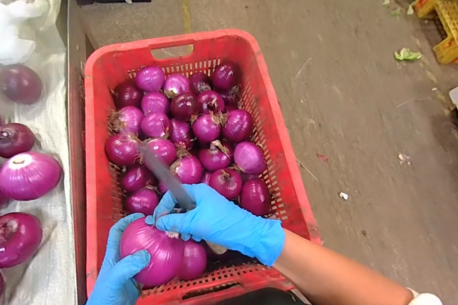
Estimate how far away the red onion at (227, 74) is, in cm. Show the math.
Opposite edges: (226, 60), (226, 91)
Real span ≈ 8.9 cm
Span in pixels = 91 - 60 = 31 px
Focal length ≈ 240 px
Depth = focal length · real span / span in pixels = 240 · 8.9 / 31 = 68.9 cm
